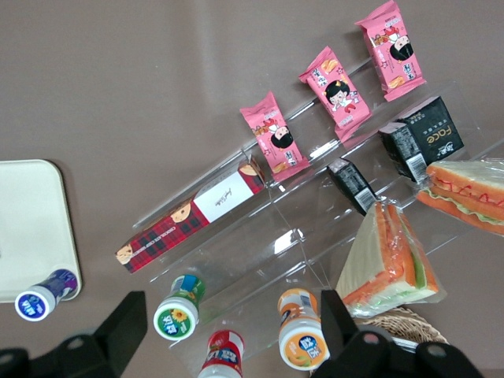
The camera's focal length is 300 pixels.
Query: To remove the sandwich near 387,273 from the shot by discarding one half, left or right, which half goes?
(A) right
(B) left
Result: A
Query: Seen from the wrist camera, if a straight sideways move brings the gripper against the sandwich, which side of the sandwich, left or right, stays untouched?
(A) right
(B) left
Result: A
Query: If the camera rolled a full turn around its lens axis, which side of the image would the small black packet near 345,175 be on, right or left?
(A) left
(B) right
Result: B
